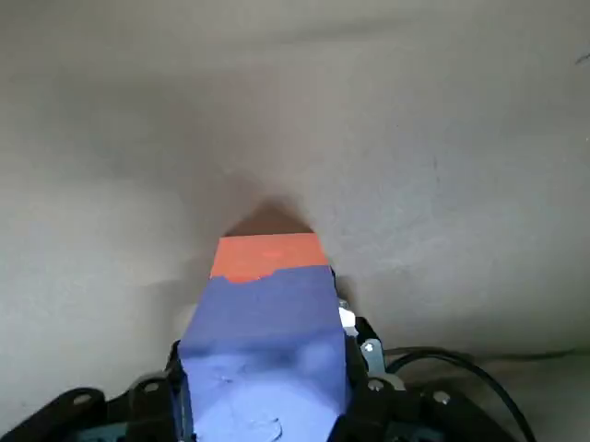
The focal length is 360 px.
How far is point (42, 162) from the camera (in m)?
0.21
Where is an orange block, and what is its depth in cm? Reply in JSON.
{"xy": [244, 258], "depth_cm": 20.3}
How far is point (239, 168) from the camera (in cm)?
22.2
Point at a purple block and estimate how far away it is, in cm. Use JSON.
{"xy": [261, 349], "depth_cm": 12.3}
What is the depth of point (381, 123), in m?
0.22
